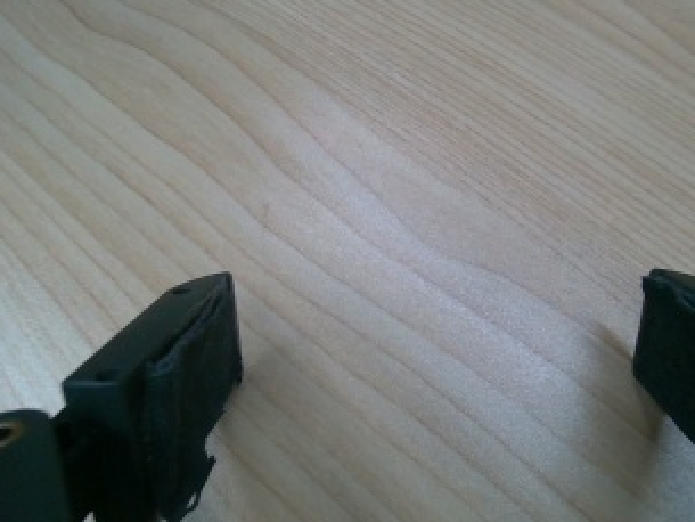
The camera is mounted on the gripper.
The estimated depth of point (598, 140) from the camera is 128 mm.
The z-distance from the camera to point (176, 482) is 63 mm.
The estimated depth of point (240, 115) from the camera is 140 mm.
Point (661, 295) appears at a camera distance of 78 mm.
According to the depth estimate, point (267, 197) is 126 mm from the camera.
